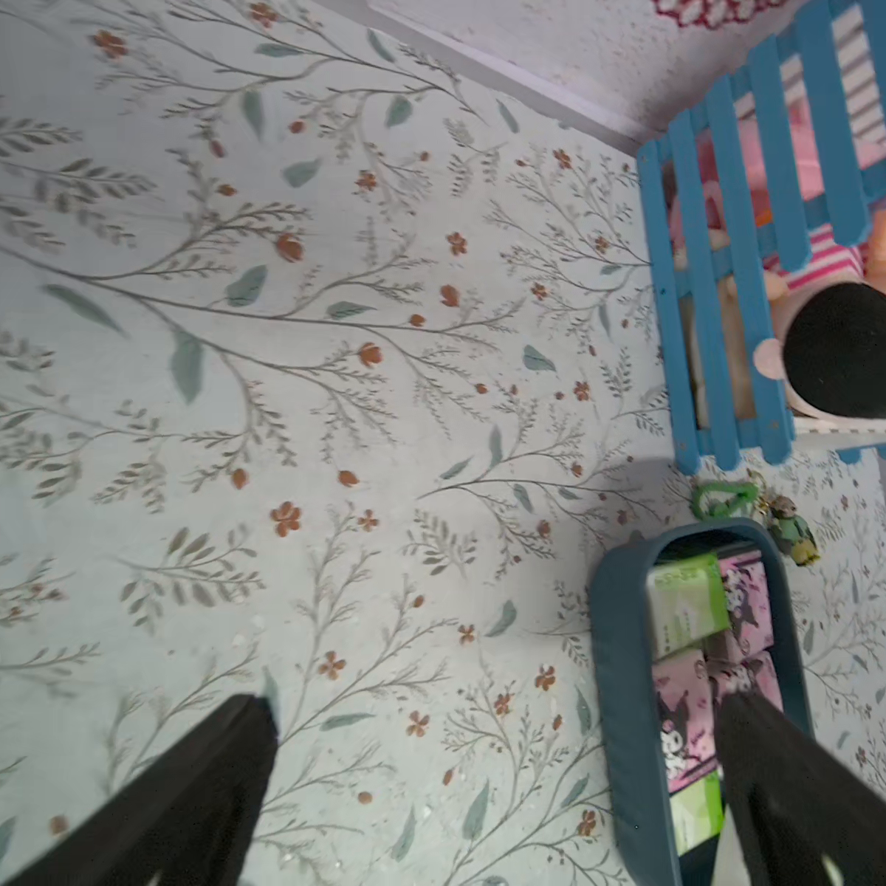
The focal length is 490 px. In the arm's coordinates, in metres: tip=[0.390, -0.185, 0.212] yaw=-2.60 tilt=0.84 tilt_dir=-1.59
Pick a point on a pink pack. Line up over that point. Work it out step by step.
Pink pack: at (683, 687)
Spot straight below the gripper: (310, 611)
Offset right in the image ≈ 0.222 m
Offset up in the image ≈ -0.051 m
Image right, in the arm's axes = (cos(yaw), sin(yaw)) = (cos(-2.60), sin(-2.60)) = (-0.857, -0.516)
Image up, in the arm's axes = (-sin(yaw), cos(yaw)) = (0.516, -0.857)
Move = offset right · image right + offset up · image up = 0.222 · (-0.857, -0.516) + (-0.051) · (0.516, -0.857) = (-0.217, -0.071) m
Target = tip + move = (0.390, -0.185) + (-0.217, -0.071) = (0.173, -0.256) m
Length of the move = √((-0.217)² + (-0.071)²) = 0.228 m
Lined up to begin with (within 0.02 m)? 0.228 ≥ 0.02, so no
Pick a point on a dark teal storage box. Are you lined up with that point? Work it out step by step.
Dark teal storage box: at (619, 582)
Spot straight below the gripper: (310, 611)
Offset right in the image ≈ 0.193 m
Offset up in the image ≈ 0.011 m
Image right, in the arm's axes = (cos(yaw), sin(yaw)) = (cos(-2.60), sin(-2.60)) = (-0.857, -0.516)
Image up, in the arm's axes = (-sin(yaw), cos(yaw)) = (0.516, -0.857)
Move = offset right · image right + offset up · image up = 0.193 · (-0.857, -0.516) + 0.011 · (0.516, -0.857) = (-0.160, -0.109) m
Target = tip + move = (0.390, -0.185) + (-0.160, -0.109) = (0.230, -0.294) m
Length of the move = √((-0.160)² + (-0.109)²) = 0.194 m
Lined up (within 0.02 m)? 0.194 ≥ 0.02, so no
